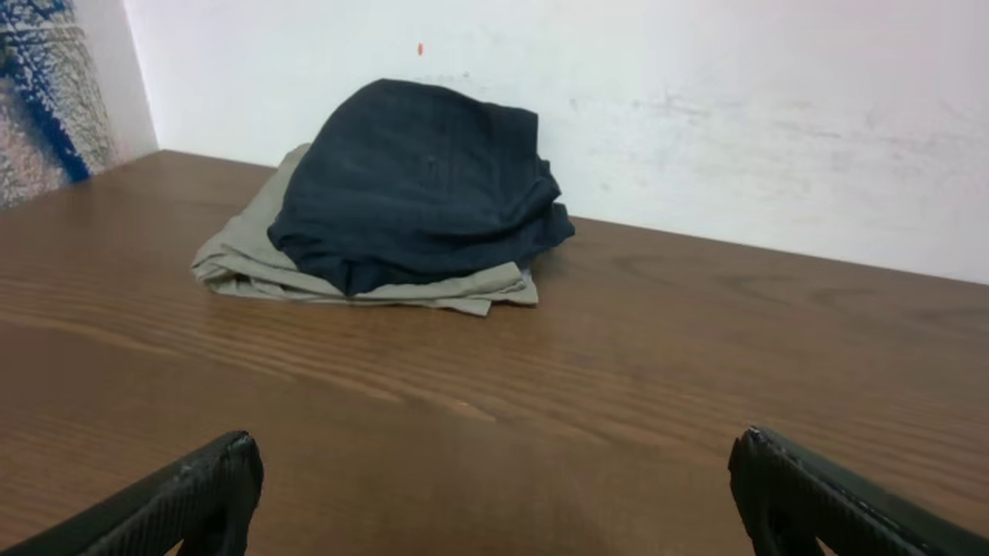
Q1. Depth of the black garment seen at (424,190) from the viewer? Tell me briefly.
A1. Somewhere near 43.9 centimeters.

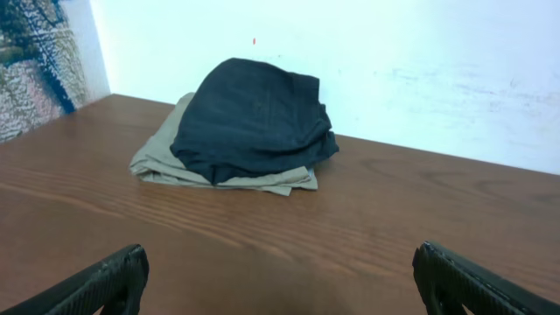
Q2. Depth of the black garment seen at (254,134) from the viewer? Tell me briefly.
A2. Somewhere near 42.5 centimeters.

